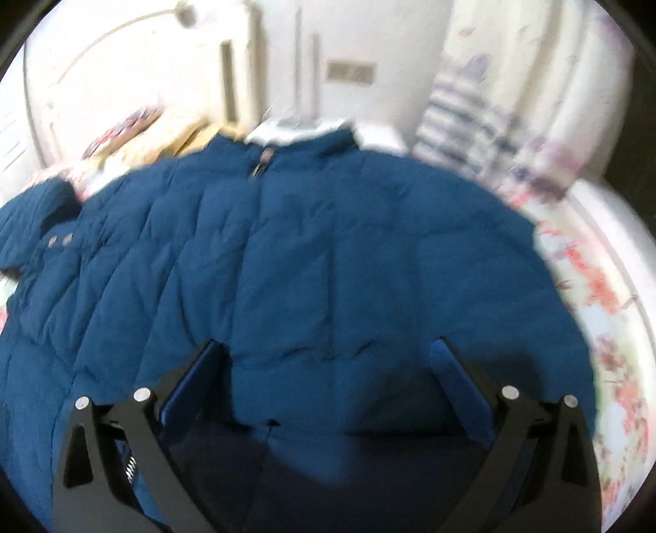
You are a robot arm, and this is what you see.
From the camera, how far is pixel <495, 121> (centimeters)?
42.9 cm from the camera.
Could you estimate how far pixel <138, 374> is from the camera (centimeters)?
Roughly 9.4 cm from the viewpoint.
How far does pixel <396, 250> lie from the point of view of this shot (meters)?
0.149 m, roughly.
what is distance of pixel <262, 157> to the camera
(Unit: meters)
Pixel <262, 157> sits about 0.229 m away.
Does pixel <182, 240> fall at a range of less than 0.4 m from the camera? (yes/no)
Yes
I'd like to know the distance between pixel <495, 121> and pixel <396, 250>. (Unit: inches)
Close to 22.5 in.
